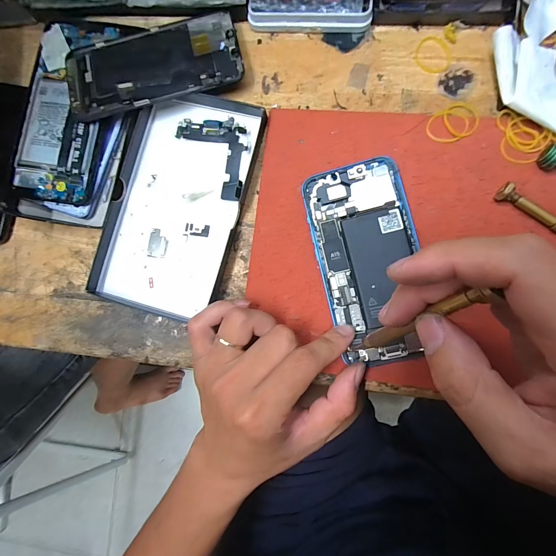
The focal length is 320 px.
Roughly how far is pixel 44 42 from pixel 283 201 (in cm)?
24.1

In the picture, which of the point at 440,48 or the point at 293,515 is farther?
the point at 293,515

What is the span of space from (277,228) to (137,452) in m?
1.004

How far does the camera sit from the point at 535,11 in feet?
0.731

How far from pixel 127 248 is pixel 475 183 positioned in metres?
0.276

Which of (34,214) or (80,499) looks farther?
(80,499)

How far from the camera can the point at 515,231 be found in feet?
0.743

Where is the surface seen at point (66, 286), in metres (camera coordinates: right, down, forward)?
(-0.180, 0.007, 0.270)

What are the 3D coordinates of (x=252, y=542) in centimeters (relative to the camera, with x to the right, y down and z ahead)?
(-2.7, 28.4, 34.1)

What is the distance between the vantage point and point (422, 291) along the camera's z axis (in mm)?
144

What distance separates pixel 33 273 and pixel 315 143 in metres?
0.261

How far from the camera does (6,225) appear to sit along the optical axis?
10.83 inches

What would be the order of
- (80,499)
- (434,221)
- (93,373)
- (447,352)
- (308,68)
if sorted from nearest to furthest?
(447,352) → (434,221) → (308,68) → (93,373) → (80,499)

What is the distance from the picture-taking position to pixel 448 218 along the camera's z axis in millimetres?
233

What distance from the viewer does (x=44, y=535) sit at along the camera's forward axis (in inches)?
36.11

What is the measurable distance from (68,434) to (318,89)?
1101 mm

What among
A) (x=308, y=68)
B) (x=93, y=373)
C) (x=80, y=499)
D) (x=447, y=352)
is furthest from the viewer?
(x=80, y=499)

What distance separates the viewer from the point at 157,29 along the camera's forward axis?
0.854 ft

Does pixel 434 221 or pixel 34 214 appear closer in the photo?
pixel 434 221

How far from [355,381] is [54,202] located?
276mm

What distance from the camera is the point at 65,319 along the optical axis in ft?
0.876

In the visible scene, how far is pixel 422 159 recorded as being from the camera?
23.9 centimetres

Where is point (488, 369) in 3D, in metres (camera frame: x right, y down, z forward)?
(0.084, 0.037, 0.127)
